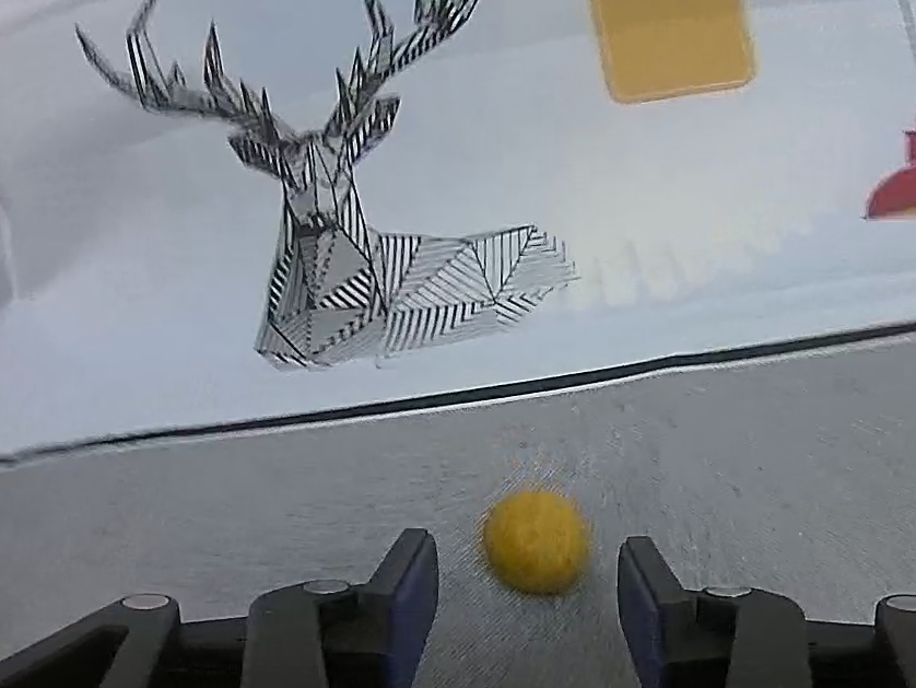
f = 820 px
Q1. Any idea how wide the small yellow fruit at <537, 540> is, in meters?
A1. Around 0.029m

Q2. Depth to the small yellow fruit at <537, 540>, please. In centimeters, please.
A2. Around 19.9cm

